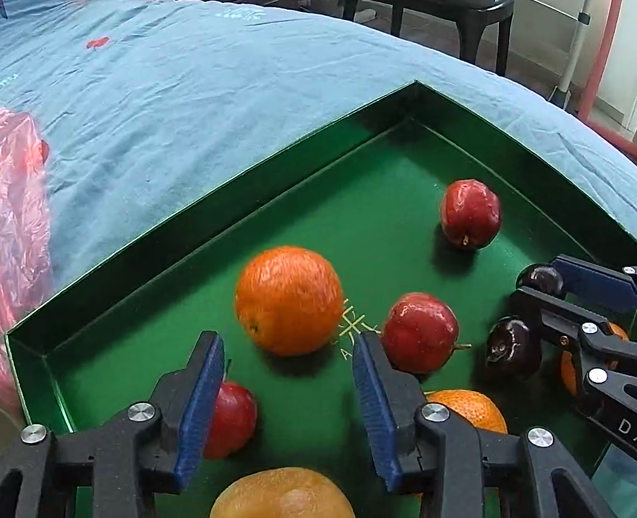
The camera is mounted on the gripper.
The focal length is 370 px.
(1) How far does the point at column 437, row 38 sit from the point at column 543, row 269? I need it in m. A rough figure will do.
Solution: roughly 1.77 m
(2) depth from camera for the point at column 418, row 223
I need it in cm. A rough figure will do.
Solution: Around 20 cm.
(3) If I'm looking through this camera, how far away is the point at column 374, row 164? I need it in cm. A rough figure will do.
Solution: The point at column 374, row 164 sits about 23 cm away.
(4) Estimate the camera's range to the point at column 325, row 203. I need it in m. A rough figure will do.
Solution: Looks like 0.21 m.
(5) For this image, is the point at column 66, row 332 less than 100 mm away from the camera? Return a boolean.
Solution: false
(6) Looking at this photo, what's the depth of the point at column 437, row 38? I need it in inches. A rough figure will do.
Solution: I'd estimate 59 in.
